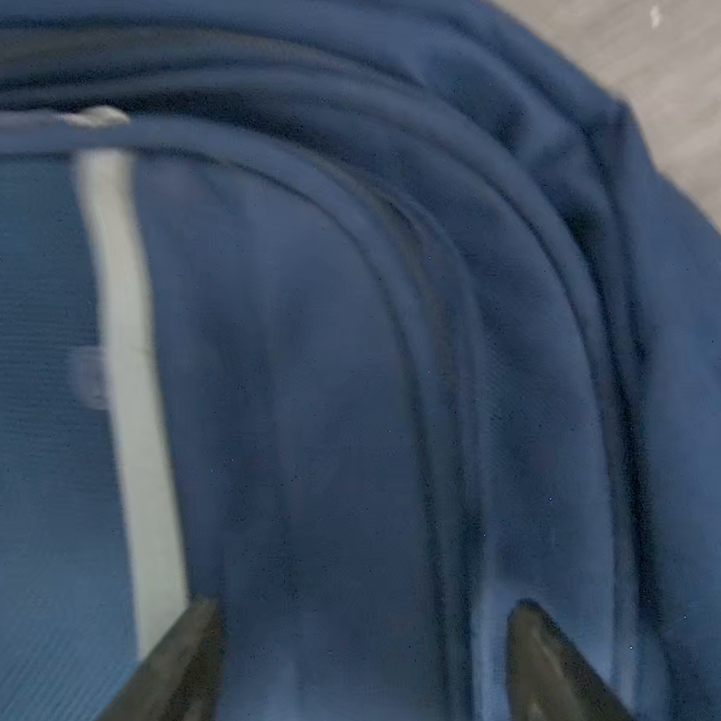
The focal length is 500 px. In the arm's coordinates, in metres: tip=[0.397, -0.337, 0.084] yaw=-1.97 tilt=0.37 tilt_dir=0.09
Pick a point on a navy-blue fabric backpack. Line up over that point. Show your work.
Navy-blue fabric backpack: pixel (157, 271)
Going straight down, the gripper lands at: (350, 632)
Gap right in the picture ≈ -0.039 m
Gap up in the picture ≈ 0.065 m
Picture right, in the arm's axes = (cos(yaw), sin(yaw)) = (cos(-1.97), sin(-1.97)) = (-0.389, -0.921)
Picture up, in the arm's axes = (-sin(yaw), cos(yaw)) = (0.921, -0.389)
Move = gap right × picture right + gap up × picture up = -0.039 × (-0.389, -0.921) + 0.065 × (0.921, -0.389) = (0.075, 0.011) m
Target = tip + move = (0.397, -0.337) + (0.075, 0.011) = (0.472, -0.326) m
Length of the move = √(0.075² + 0.011²) = 0.076 m
Lined up before the move (within 0.02 m)? 0.076 ≥ 0.02, so no
